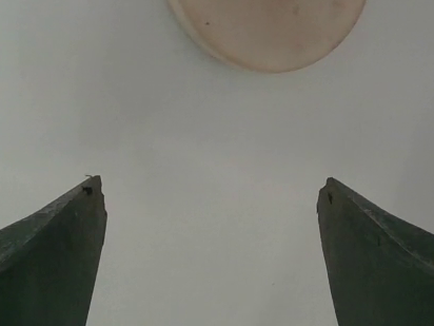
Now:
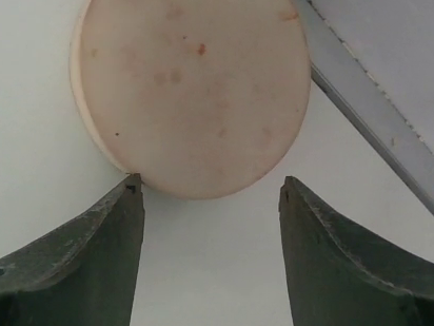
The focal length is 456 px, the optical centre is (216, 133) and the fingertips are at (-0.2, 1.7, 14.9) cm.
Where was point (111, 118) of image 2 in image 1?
[200, 9]
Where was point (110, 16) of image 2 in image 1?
out of view
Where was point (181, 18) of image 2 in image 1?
out of view
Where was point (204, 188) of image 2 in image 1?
[286, 62]
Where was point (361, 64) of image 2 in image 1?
out of view
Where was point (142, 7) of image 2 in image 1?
out of view
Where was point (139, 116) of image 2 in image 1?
[223, 5]
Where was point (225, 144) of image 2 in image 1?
[300, 20]
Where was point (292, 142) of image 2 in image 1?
[361, 9]
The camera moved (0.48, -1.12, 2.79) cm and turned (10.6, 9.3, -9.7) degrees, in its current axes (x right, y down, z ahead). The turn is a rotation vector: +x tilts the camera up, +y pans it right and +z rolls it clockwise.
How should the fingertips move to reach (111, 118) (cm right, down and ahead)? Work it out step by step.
Match in image 1: (200, 9)
Lens distortion: small
Without the rotation = (200, 9) rotated by (-10.6, -9.3, 9.7) degrees = (141, 88)
Parallax in x = 141 - 111 = 30 px
Pixels from centre = 141 - 216 = -75 px
Depth = (focal length × move right - pixels from centre × move ahead) / parallax = (456 × 0.48 - (-75) × 2.79) / 30 = (218.88 - (-209.25)) / 30 = 428.13 / 30 = 14.3 cm
Right of the camera = (x - centre x) × depth / focal length = (111 - 216) × 14.3 / 456 = -3.3 cm
Down from the camera = (y - centre y) × depth / focal length = (118 - 133) × 14.3 / 456 = -0.5 cm
Offset = (right, down, depth) - fingertips = (-3.3, -0.5, 14.3) - (-0.2, 1.7, 14.9) = (-3.1, -2.2, -0.6) cm
Between the fingers? no
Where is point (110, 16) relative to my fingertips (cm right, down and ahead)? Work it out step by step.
Match in image 1: out of view, so can't triangulate
Estimated depth ≈ 13.7 cm
Right of the camera = (x - centre x) × depth / focal length = (110 - 216) × 13.7 / 456 = -3.2 cm
Down from the camera = (y - centre y) × depth / focal length = (16 - 133) × 13.7 / 456 = -3.5 cm
Offset = (right, down, depth) - fingertips = (-3.2, -3.5, 13.7) - (-0.2, 1.7, 14.9) = (-3.0, -5.2, -1.2) cm
Between the fingers? no
